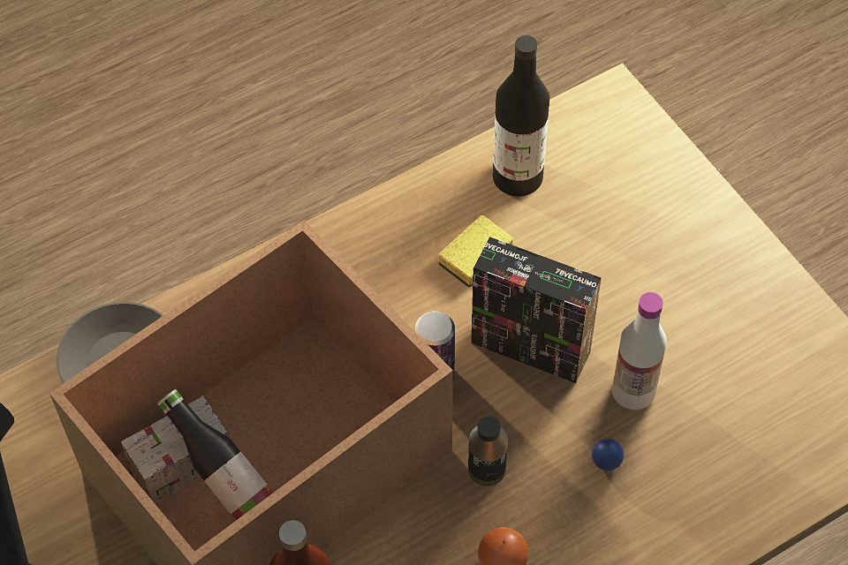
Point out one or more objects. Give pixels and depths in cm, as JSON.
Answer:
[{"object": "box", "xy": [533, 309], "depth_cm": 222.0}]

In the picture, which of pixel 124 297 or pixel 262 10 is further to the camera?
pixel 262 10

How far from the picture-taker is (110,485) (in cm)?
211.6

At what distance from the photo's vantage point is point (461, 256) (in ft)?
7.92

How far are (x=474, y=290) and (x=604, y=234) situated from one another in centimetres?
30.5

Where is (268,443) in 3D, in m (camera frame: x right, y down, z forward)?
(-0.212, 0.219, 2.281)

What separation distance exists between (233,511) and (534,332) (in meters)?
0.47

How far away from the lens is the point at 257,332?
2.31m

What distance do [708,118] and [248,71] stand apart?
0.99 metres

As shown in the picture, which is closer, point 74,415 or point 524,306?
point 74,415

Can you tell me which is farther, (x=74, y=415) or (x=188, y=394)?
(x=188, y=394)

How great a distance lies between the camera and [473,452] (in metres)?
2.19

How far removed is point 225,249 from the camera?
11.120 feet

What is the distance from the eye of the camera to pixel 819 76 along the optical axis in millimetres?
3616

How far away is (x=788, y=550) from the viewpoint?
9.927 feet

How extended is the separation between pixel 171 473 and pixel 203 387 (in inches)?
6.18

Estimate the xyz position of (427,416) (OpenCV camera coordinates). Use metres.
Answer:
(0.004, 0.170, 2.134)

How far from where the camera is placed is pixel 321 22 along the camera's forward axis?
3712 mm
